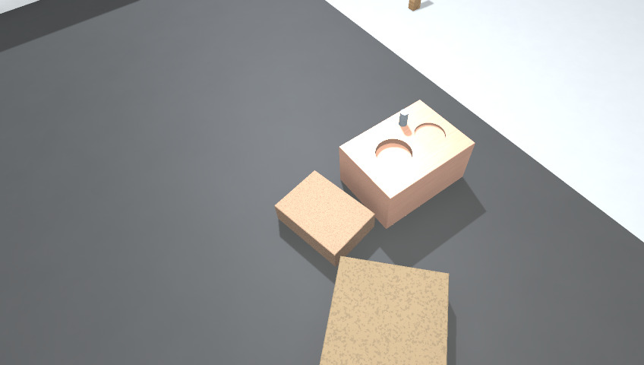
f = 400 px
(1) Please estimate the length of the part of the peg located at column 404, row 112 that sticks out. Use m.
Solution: 0.02m
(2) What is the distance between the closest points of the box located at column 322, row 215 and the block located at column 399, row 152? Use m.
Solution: 0.01m
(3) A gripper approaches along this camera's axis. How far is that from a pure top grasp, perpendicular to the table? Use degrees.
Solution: 36 degrees
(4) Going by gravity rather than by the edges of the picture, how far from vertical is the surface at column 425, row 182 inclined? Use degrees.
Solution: 0 degrees
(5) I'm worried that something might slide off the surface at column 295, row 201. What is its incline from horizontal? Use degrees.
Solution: 0 degrees
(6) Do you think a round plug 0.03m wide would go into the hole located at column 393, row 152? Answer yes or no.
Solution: Yes
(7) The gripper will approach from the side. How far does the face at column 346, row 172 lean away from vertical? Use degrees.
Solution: 0 degrees
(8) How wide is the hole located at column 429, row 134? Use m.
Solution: 0.04m
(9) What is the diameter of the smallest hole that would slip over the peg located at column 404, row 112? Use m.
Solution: 0.01m
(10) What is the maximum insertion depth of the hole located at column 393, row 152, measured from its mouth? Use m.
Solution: 0.01m
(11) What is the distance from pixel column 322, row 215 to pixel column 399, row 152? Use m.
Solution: 0.13m
